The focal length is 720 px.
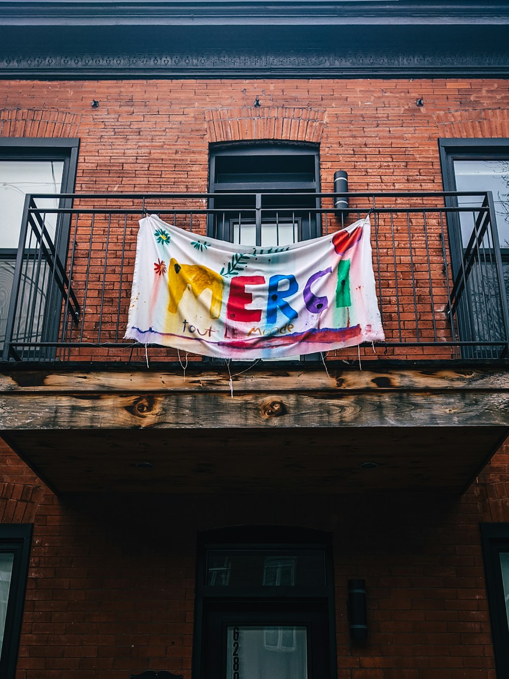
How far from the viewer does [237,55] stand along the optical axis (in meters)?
7.65

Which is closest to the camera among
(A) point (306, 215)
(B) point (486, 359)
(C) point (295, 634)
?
(B) point (486, 359)

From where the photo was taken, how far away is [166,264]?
5.25 meters

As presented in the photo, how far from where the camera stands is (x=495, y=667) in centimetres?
534

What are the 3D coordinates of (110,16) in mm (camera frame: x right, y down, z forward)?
(-1511, -3378, 7531)

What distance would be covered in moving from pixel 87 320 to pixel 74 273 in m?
0.51

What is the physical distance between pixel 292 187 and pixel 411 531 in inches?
136

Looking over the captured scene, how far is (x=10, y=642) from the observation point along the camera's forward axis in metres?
5.46

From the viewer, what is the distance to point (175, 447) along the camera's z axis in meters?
4.99

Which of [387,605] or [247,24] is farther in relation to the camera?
[247,24]

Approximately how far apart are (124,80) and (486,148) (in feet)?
12.5

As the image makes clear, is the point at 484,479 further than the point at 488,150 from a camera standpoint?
No

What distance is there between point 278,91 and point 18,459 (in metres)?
4.47

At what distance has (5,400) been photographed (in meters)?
4.80

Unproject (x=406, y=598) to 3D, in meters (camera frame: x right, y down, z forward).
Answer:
(1.18, 2.00, 5.57)

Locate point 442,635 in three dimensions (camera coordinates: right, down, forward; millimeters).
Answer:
(1424, 2238, 5445)

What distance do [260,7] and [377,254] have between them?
339cm

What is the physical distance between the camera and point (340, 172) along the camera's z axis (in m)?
6.93

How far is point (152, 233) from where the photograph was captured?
5328mm

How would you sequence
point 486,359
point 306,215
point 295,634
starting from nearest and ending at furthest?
1. point 486,359
2. point 295,634
3. point 306,215

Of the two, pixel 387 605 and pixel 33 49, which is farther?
pixel 33 49

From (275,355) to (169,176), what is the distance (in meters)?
2.93

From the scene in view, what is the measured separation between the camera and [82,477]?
5.57m
